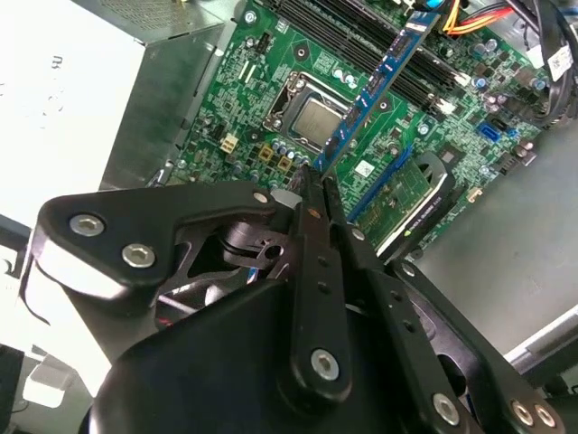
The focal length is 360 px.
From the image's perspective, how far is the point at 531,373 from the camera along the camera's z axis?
0.633 ft

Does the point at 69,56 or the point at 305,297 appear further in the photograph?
the point at 69,56

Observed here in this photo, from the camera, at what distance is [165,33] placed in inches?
6.37

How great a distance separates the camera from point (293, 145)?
0.30 metres

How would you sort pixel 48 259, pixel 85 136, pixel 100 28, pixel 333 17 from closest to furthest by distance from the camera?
pixel 48 259
pixel 100 28
pixel 85 136
pixel 333 17

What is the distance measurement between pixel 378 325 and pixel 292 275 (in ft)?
0.08

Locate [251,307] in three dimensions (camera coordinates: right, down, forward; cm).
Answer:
(-0.8, 2.1, 8.0)

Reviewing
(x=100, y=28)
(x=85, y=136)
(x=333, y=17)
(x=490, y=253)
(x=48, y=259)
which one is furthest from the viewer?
(x=490, y=253)

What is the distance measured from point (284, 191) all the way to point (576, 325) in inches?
6.64

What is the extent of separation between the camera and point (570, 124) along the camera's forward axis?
262mm

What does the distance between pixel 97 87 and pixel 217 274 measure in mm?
96

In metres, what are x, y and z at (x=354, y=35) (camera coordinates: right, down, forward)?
(0.048, -0.128, 0.255)

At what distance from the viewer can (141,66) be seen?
14.2 cm

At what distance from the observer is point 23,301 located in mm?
82

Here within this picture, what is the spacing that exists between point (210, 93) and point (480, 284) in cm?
25.6

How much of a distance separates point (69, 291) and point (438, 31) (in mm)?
257

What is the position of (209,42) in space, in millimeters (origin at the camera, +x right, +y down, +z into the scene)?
(-54, -118, 245)

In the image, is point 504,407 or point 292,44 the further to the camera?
point 292,44

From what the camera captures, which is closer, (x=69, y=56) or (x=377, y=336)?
(x=377, y=336)

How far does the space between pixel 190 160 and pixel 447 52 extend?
0.22 m

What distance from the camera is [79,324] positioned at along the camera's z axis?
0.07m

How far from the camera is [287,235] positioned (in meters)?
0.12

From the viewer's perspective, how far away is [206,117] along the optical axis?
0.29m
